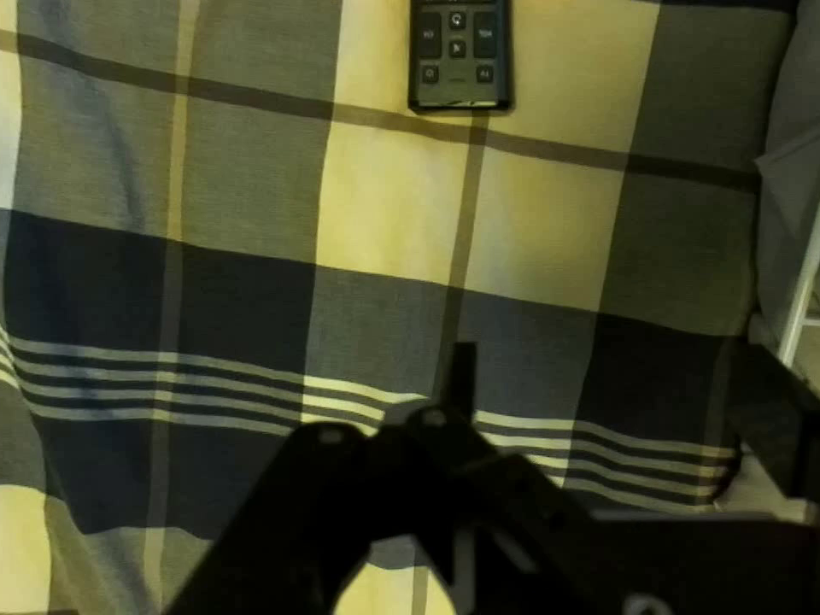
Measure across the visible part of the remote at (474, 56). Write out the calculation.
Actual size ≈ 5.0 cm
Endpoints: (409, 56), (512, 56)
Size in pixels = 512 − 409 = 103 px
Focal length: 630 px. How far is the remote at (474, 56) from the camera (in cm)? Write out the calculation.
Depth = focal length × actual size / size in pixels = 630 × 5.0 / 103 = 30.6 cm
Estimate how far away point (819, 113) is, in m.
0.269
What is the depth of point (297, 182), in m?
0.332
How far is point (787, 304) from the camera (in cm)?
28.1
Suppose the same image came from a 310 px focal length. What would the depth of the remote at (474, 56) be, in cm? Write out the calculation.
Depth = focal length × actual size / size in pixels = 310 × 5.0 / 103 = 15.0 cm
